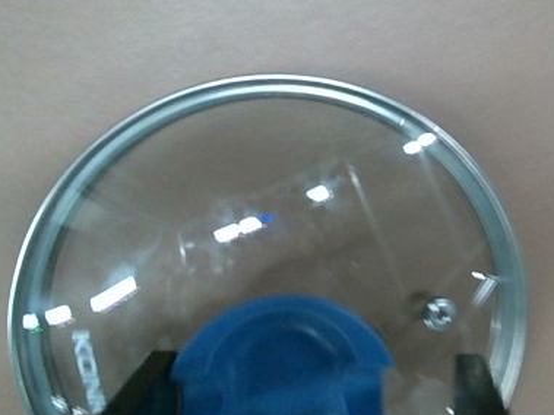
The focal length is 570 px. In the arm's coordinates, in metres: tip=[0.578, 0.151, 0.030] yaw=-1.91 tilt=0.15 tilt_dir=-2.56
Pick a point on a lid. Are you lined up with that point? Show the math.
Lid: at (240, 192)
Spot straight below the gripper: (318, 370)
Error right in the picture ≈ -0.024 m
Error up in the picture ≈ 0.044 m
Picture right, in the arm's axes = (cos(yaw), sin(yaw)) = (cos(-1.91), sin(-1.91)) = (-0.333, -0.943)
Picture up, in the arm's axes = (-sin(yaw), cos(yaw)) = (0.943, -0.333)
Move = error right × picture right + error up × picture up = -0.024 × (-0.333, -0.943) + 0.044 × (0.943, -0.333) = (0.049, 0.008) m
New position = tip + move = (0.578, 0.151) + (0.049, 0.008) = (0.627, 0.159) m
Distance to move = √(0.049² + 0.008²) = 0.050 m
Lined up (within 0.02 m)? 0.050 ≥ 0.02, so no
